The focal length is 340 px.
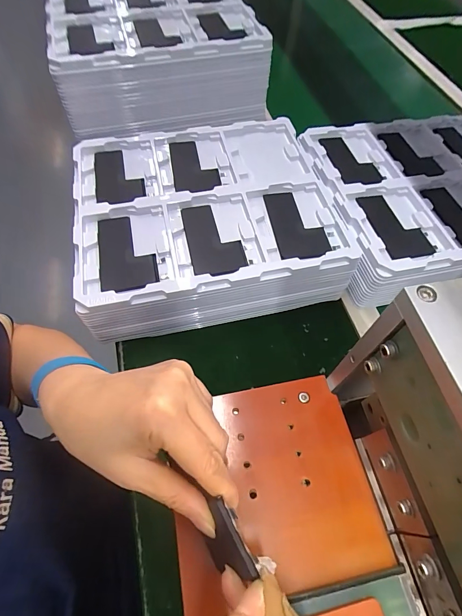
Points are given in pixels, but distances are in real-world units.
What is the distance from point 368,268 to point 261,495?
0.929 feet

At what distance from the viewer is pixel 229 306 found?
1.304ft

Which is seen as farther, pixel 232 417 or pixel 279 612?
pixel 232 417

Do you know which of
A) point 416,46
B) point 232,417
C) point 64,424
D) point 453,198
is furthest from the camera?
point 416,46

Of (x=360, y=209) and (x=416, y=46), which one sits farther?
(x=416, y=46)

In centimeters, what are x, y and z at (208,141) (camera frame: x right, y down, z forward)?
(-3.4, -25.0, 50.1)

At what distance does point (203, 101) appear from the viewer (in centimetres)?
53.6

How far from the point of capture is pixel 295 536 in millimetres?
225

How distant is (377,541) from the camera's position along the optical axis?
0.737 ft

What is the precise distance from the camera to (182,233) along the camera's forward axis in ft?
1.31

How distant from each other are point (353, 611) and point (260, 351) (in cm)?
25.3

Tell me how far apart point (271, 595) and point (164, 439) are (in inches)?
3.46

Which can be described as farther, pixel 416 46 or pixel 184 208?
pixel 416 46

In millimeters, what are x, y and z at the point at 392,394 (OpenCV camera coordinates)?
(96, 51, 199)

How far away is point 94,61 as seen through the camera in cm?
48.0

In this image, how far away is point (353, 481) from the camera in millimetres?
243

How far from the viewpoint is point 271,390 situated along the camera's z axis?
0.28 metres

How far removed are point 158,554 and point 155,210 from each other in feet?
1.21

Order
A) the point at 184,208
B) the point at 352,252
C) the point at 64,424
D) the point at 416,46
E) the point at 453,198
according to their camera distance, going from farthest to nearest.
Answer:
the point at 416,46
the point at 453,198
the point at 184,208
the point at 352,252
the point at 64,424

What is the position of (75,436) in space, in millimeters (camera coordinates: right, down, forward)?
(-92, 76, 198)

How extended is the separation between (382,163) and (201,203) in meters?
0.28

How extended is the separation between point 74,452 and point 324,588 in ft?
0.57

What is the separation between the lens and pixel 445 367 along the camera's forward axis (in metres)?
0.15
